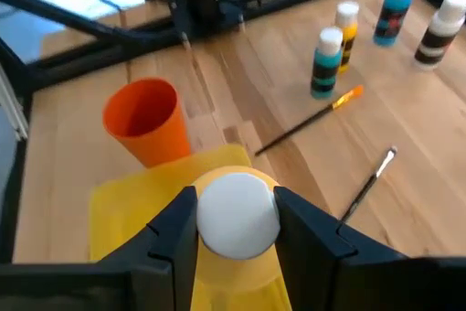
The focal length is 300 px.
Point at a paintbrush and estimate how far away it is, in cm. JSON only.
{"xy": [354, 92], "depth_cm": 42.8}
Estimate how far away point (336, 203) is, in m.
0.352
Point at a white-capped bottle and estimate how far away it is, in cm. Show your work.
Position in the image: (448, 19)
Endpoints: (431, 22), (455, 36)
Size in the image = sqrt((455 - 431)^2 + (36 - 22)^2) = 28 px
True size ≈ 3.5 cm
Distance = focal length * true size / size in the image = 300 * 3.5 / 28 = 37.5 cm
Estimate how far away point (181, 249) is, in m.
0.066
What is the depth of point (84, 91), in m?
0.548
